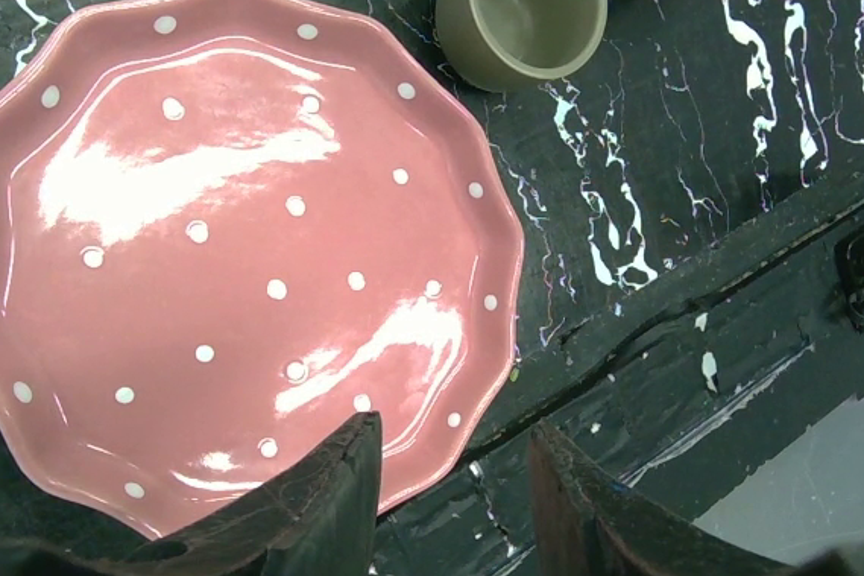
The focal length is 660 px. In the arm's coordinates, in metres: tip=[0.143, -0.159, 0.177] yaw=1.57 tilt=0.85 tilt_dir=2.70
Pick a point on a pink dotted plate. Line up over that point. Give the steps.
Pink dotted plate: at (230, 265)
Where the gripper would land: (323, 362)
Offset right in the image ≈ -0.032 m
Offset up in the image ≈ 0.037 m
Image right, in the arm's axes = (cos(yaw), sin(yaw)) = (cos(1.57), sin(1.57)) = (0.001, 1.000)
Image up, in the arm's axes = (-sin(yaw), cos(yaw)) = (-1.000, 0.001)
Move = offset right × image right + offset up × image up = -0.032 × (0.001, 1.000) + 0.037 × (-1.000, 0.001) = (-0.037, -0.032) m
Goal = tip + move = (0.143, -0.159) + (-0.037, -0.032) = (0.106, -0.191) m
Distance to move = √((-0.037)² + (-0.032)²) = 0.049 m
Already lined up (within 0.02 m)? 0.049 ≥ 0.02, so no
